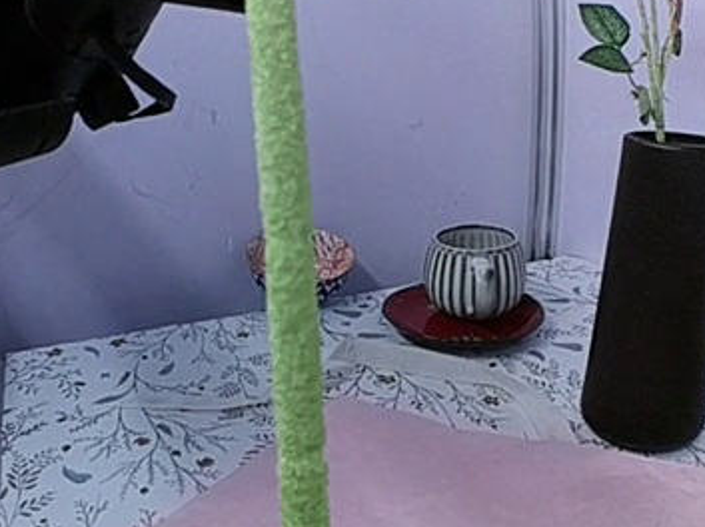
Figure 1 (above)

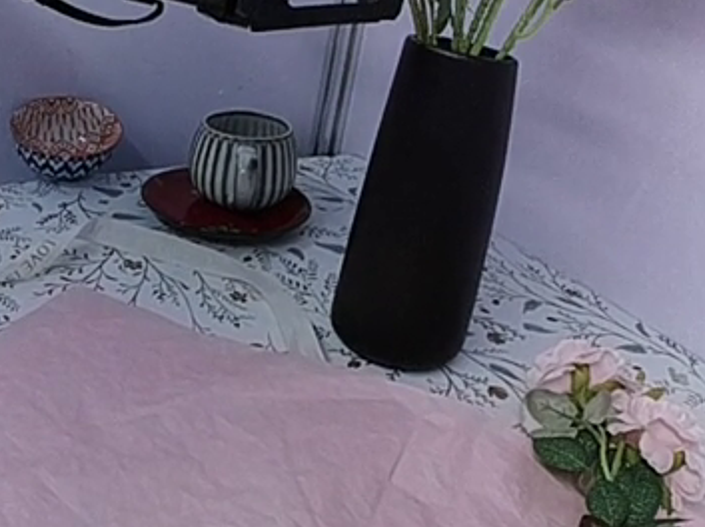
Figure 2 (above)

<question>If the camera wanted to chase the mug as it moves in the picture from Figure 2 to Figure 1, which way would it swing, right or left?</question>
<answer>right</answer>
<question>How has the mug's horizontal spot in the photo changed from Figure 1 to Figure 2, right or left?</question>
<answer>left</answer>
